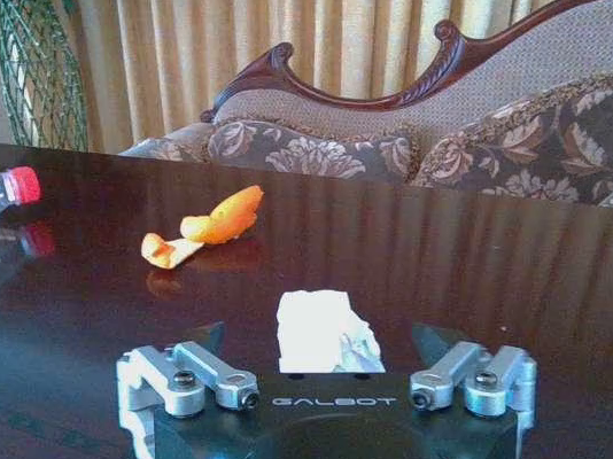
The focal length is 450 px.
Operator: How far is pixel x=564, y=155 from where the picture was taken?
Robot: 121.6 cm
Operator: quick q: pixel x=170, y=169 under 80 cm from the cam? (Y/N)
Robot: Y
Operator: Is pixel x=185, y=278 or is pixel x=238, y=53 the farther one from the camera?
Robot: pixel x=238, y=53
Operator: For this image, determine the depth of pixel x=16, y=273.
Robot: 31.3 cm
